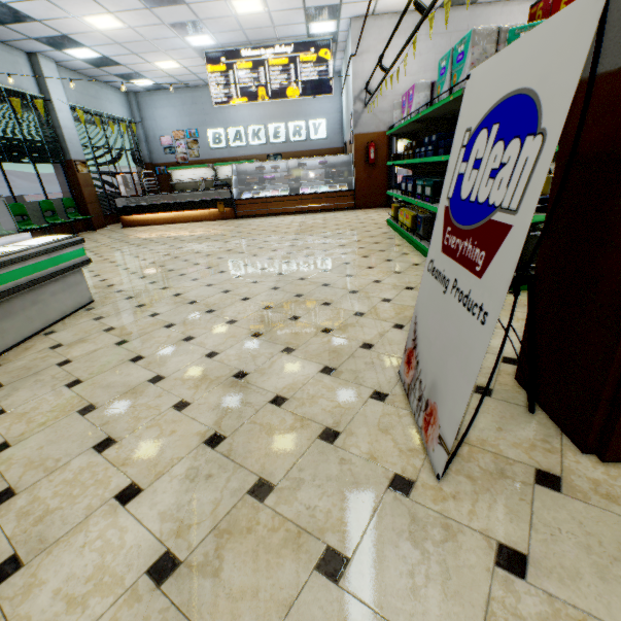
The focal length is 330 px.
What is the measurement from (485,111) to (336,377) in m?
1.65

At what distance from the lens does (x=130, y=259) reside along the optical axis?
21.3 feet

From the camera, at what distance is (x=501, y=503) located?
1336mm

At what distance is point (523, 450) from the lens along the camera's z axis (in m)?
1.56

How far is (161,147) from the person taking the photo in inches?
599

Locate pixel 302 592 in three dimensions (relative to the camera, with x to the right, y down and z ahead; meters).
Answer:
(-0.03, 0.95, 1.11)

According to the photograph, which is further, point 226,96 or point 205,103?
point 205,103

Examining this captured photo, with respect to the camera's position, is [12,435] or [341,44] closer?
[12,435]

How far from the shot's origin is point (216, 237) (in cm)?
803

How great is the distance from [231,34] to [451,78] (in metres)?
8.58

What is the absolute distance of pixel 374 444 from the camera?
1.68 meters

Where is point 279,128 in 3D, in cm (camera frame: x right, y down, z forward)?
(-136, -811, 1469)

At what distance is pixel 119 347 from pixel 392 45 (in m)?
10.6

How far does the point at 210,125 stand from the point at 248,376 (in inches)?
619

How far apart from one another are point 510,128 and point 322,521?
164 cm

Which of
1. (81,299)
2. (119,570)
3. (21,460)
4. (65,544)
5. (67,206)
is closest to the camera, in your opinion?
(119,570)

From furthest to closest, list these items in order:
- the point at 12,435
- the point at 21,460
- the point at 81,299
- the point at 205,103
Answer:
the point at 205,103 → the point at 81,299 → the point at 12,435 → the point at 21,460

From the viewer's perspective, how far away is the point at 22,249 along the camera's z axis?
3.23 m

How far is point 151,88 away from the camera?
13921 mm

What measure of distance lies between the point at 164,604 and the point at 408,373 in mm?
1537

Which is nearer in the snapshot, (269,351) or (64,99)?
(269,351)

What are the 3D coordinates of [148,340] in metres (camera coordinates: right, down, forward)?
(-1.47, 0.27, 3.03)

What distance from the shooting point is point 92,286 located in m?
4.86
